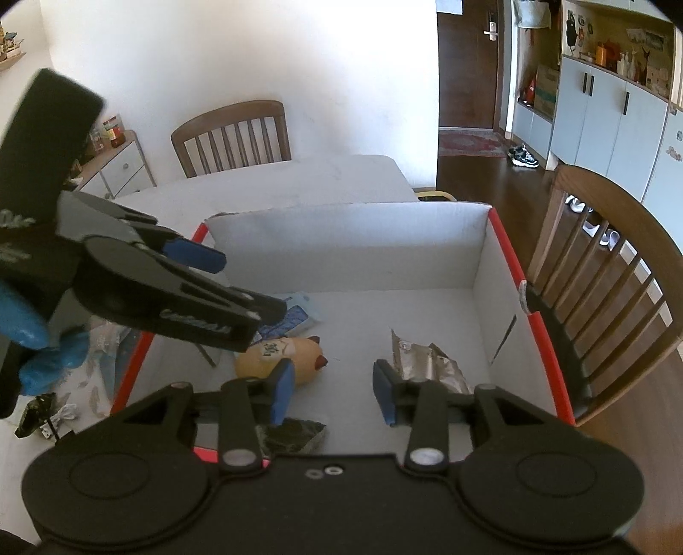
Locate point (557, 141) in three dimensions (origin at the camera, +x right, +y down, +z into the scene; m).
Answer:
(1.642, -1.106, 1.725)

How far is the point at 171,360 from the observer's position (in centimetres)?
22.8

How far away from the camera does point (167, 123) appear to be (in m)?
1.073

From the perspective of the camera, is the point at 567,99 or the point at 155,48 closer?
the point at 155,48

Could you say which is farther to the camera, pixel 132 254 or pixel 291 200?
pixel 291 200

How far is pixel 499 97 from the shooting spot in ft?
7.407

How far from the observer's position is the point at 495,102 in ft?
7.634

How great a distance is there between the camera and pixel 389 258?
1.019 feet

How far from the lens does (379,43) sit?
2.929ft

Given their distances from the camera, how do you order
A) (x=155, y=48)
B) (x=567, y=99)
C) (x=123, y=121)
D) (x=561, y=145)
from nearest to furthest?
(x=155, y=48)
(x=123, y=121)
(x=567, y=99)
(x=561, y=145)

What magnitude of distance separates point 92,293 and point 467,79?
3.101m

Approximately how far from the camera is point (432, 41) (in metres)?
0.866

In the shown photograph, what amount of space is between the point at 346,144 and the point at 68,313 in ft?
4.159

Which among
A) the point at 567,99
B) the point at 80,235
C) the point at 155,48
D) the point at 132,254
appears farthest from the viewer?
the point at 567,99

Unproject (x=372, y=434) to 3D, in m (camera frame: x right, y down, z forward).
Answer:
(0.031, 0.117, 0.240)

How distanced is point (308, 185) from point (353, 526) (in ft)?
1.771

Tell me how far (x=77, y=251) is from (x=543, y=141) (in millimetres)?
2779

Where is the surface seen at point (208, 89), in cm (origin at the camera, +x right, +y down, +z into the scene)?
(-49.7, -79.3, 99.3)

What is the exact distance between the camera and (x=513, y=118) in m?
2.243

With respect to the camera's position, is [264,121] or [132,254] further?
[264,121]

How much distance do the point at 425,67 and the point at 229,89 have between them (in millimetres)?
756

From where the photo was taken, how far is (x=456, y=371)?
0.230 m

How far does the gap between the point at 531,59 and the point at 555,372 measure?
2.980 meters
